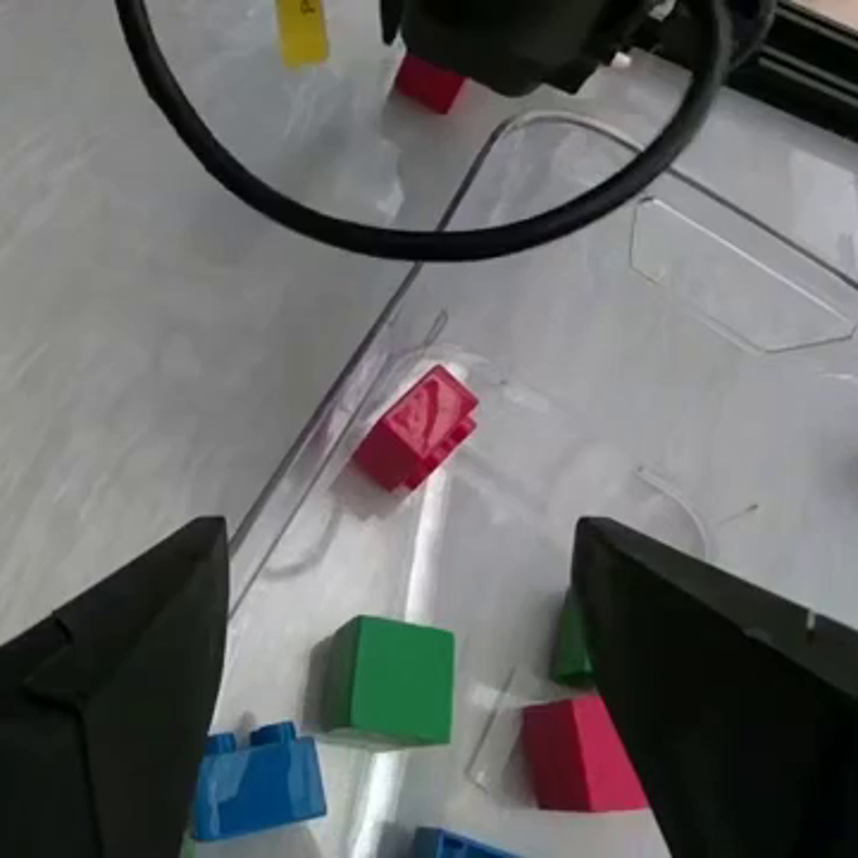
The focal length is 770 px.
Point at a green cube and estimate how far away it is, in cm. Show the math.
Pixel: (392, 670)
Opposite edges: (327, 674), (452, 690)
Size in the image = √((452 − 327)² + (690 − 674)²) = 126 px
Real size ≈ 3.8 cm
Depth = focal length × real size ÷ size in the image = 770 × 3.8 ÷ 126 = 23.2 cm
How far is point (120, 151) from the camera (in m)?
0.304
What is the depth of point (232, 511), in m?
0.254
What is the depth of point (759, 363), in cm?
34.1
